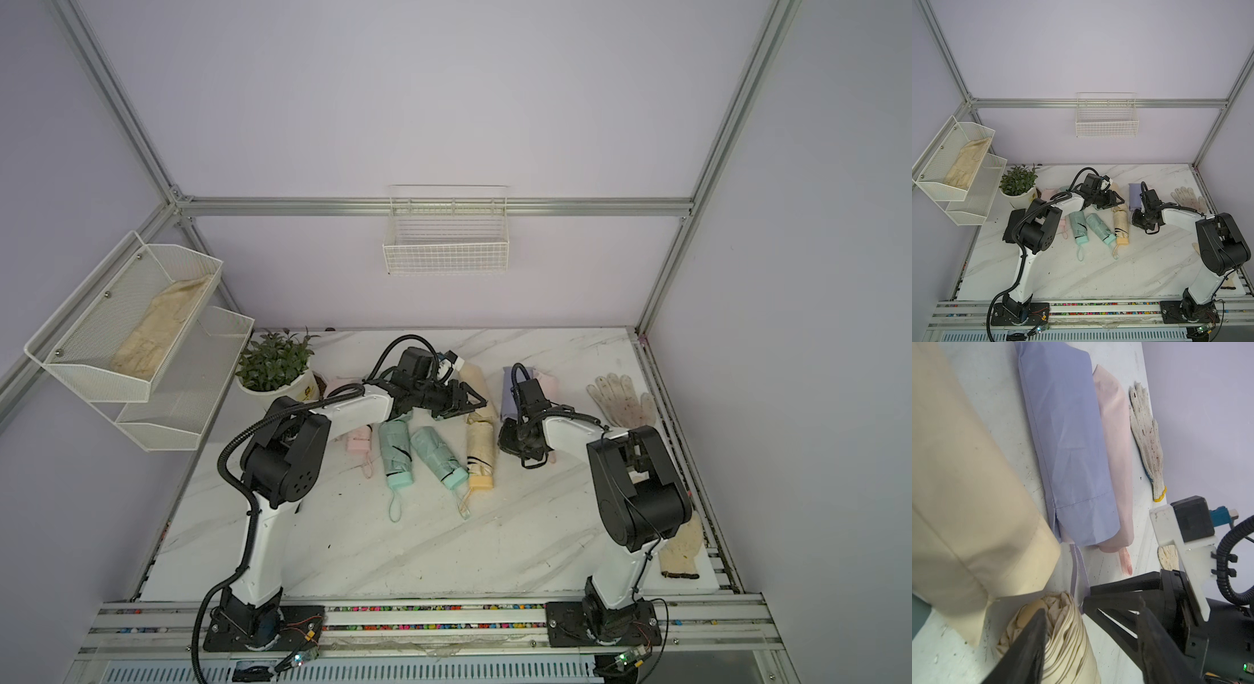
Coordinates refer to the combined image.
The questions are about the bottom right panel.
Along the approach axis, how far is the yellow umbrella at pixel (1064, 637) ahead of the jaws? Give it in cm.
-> 2.2 cm
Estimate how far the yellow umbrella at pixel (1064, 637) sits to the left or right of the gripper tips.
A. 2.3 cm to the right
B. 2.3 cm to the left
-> B. 2.3 cm to the left
